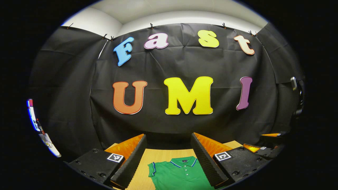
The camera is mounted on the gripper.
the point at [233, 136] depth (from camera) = 508 millimetres.
